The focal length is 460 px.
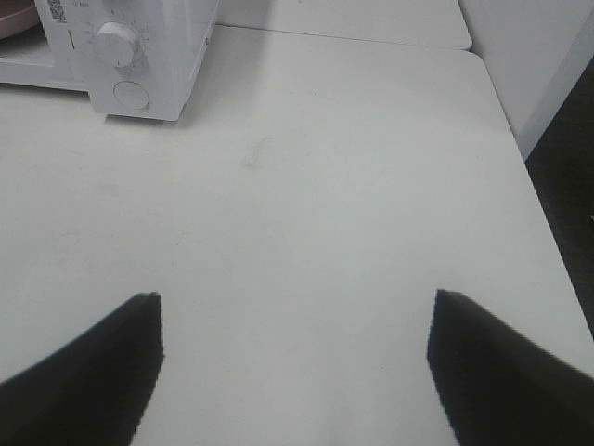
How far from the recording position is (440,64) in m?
0.656

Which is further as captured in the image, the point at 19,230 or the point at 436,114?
the point at 436,114

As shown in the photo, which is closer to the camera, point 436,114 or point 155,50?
point 155,50

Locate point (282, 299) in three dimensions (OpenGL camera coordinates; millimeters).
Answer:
(-12, -76, -379)

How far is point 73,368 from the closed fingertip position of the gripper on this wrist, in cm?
5.6

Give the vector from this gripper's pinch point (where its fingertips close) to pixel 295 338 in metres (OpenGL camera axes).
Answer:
(-0.002, -0.070, -0.236)

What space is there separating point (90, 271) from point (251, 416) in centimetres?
17.6

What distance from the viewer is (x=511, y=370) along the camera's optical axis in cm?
8.3

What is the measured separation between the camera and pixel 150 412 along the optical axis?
12.32 inches

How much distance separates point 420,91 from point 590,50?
19.2 cm

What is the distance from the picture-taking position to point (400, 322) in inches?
14.75

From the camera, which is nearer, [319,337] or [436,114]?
[319,337]

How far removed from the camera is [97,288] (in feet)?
1.222

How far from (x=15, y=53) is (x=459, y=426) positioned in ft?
1.953

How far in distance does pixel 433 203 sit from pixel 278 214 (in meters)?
0.159

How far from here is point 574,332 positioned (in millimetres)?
386

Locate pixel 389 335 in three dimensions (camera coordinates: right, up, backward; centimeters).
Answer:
(7.2, -10.2, -36.5)

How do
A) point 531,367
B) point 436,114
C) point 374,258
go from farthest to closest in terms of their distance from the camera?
point 436,114 → point 374,258 → point 531,367

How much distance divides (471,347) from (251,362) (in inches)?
10.53

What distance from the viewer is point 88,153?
477mm

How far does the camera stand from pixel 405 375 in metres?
0.345

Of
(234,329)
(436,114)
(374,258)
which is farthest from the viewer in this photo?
(436,114)

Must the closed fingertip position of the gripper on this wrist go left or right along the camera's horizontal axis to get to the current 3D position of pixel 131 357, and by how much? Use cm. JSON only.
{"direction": "left", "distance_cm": 3.5}

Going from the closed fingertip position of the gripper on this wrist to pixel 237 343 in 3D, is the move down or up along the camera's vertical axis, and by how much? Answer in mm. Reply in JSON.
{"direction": "down", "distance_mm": 72}

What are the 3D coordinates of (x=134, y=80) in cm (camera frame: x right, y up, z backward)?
(-16.1, 12.4, -46.1)

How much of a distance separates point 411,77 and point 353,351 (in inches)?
16.03

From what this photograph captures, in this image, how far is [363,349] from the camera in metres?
0.356
